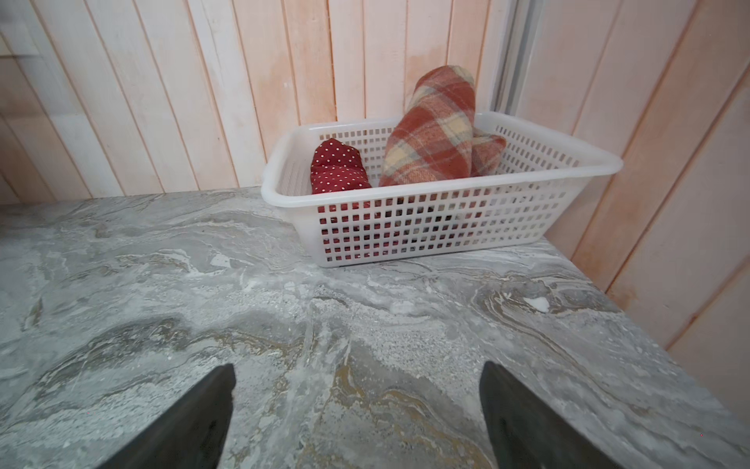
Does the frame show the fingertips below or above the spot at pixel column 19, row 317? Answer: The fingertips appear below the spot at pixel column 19, row 317 in the frame.
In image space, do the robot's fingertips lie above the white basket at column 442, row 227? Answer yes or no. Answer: No.
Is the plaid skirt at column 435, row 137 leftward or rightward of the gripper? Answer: Pretty sure it's right.
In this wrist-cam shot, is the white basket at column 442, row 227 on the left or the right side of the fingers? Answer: Right, judging by the image.
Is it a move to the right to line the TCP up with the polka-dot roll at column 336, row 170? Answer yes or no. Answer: no
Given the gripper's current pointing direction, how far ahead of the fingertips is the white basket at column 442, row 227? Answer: Around 8 inches to go.
